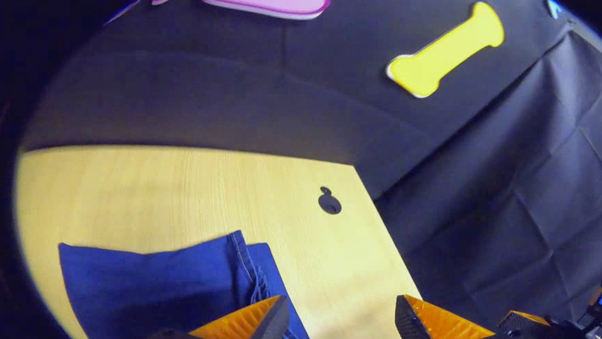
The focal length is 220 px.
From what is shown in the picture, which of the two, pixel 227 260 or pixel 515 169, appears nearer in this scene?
pixel 227 260

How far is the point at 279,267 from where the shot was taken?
1.039 feet

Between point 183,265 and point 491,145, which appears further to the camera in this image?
point 491,145

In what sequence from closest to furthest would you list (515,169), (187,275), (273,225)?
(187,275), (273,225), (515,169)

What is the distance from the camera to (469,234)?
64.1cm

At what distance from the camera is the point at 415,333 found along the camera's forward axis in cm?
7.0

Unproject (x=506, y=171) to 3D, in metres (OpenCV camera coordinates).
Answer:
(0.735, -0.031, 0.545)

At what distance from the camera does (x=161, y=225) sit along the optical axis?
27.9 cm

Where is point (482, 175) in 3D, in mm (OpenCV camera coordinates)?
(658, -7, 607)

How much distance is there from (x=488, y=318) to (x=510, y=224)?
1.494ft

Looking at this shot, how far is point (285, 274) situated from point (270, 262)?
36mm

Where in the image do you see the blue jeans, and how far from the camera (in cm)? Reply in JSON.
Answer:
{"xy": [166, 288], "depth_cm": 20.2}

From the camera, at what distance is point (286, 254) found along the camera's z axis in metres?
0.34

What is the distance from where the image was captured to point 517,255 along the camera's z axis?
0.44 meters

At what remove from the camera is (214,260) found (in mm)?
269

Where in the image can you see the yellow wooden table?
[180, 185]

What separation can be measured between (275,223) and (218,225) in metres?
0.10

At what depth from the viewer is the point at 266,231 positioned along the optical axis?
355 mm

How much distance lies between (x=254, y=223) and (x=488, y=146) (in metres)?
0.80
